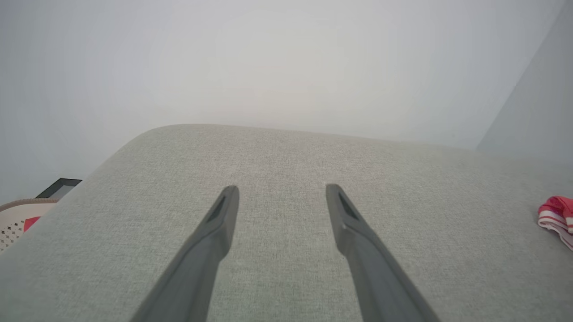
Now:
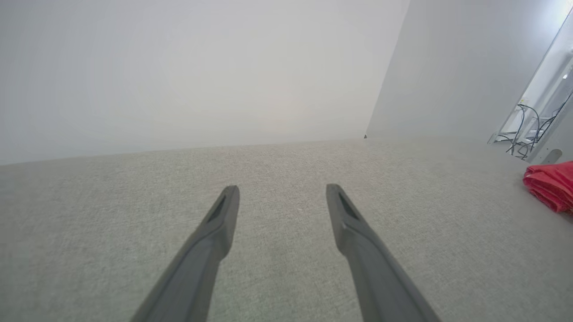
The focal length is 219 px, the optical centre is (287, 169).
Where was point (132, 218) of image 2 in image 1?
[308, 166]
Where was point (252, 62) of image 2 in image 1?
[377, 69]
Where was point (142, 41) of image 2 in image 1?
[298, 49]
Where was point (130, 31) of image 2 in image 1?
[292, 41]
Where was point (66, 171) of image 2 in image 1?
[256, 134]
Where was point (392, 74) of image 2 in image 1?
[518, 90]
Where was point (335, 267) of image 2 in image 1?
[448, 225]
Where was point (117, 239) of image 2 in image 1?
[303, 175]
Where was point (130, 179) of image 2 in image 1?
[297, 145]
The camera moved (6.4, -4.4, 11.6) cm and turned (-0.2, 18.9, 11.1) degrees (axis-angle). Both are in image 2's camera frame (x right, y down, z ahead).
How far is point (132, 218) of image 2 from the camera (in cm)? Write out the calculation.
Match in image 1: (308, 166)
Lens distortion: small
Corrected for the turn = (308, 166) rotated by (0.2, -18.9, -11.1) degrees = (234, 168)
Disparity in x = 234 - 132 = 102 px
Pixels from centre = 234 - 287 = -53 px
Depth = (focal length · move right - pixels from centre · move ahead) / disparity = (219 · 6.4 - (-53) · 11.6) / 102 = (1401.6 - (-614.8)) / 102 = 2016.4 / 102 = 19.8 cm
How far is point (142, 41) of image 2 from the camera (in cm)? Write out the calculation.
Match in image 1: (298, 49)
Lens distortion: too large to triangulate
Depth ≈ 39.0 cm
